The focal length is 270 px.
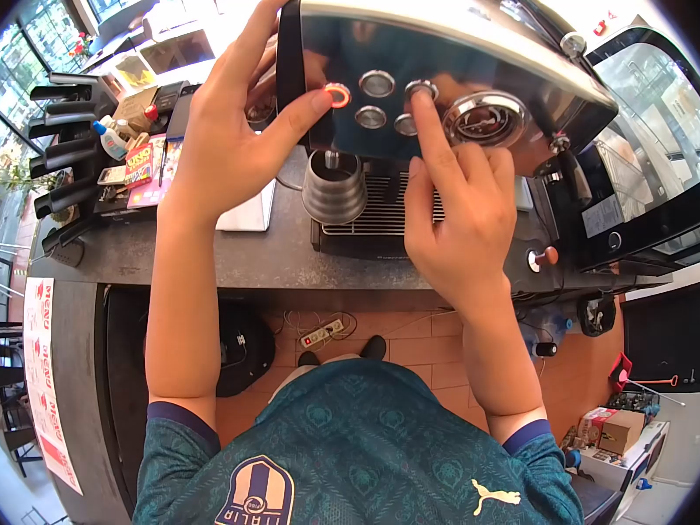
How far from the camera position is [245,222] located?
0.519 metres

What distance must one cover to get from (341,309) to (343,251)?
941 millimetres

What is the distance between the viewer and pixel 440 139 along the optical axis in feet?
0.486

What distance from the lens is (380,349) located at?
130.5 centimetres

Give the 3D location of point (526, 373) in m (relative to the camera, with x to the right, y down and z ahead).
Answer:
(0.200, 0.120, 0.235)

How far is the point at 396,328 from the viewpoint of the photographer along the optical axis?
1.387m

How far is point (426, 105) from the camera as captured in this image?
14.2cm

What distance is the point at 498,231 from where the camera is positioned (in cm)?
16.5

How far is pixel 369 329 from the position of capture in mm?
1370

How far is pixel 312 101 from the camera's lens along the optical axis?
0.493 feet

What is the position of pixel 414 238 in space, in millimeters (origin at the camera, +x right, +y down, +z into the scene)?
(46, -17, 189)

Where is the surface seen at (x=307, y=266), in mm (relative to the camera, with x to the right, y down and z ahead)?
(-88, 8, 556)

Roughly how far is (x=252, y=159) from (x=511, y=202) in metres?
0.181

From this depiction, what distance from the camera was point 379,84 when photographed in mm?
143
